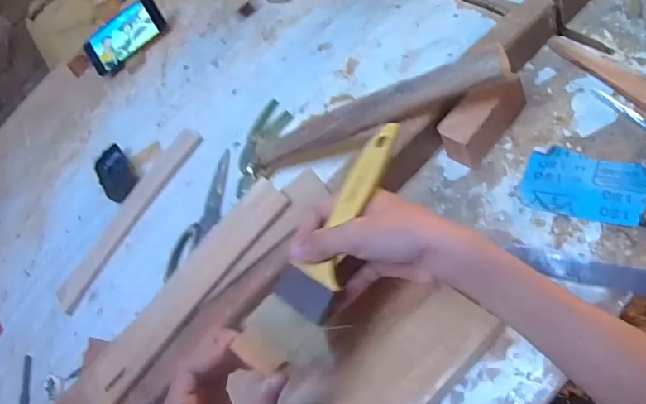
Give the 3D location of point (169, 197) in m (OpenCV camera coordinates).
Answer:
(-0.202, -0.003, 0.644)

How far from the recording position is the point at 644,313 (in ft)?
3.27

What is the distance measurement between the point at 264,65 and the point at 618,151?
1.627 ft

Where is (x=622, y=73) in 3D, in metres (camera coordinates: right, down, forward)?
(0.303, -0.132, 0.444)

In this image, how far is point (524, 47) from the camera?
0.48 metres

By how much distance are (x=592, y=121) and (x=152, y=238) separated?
20.81 inches

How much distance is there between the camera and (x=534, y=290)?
29.9cm

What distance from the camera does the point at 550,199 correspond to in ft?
1.36

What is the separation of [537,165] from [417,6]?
0.32 m

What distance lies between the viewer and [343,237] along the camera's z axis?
33.6 centimetres

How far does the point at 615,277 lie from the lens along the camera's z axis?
350mm

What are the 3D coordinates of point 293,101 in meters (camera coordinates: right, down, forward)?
(-0.039, -0.125, 0.639)

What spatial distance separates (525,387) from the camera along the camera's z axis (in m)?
0.35

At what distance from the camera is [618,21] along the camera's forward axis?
480mm

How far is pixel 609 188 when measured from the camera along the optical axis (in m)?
0.39

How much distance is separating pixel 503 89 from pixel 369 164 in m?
0.18

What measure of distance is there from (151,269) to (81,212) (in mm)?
229

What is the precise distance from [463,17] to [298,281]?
0.41 m
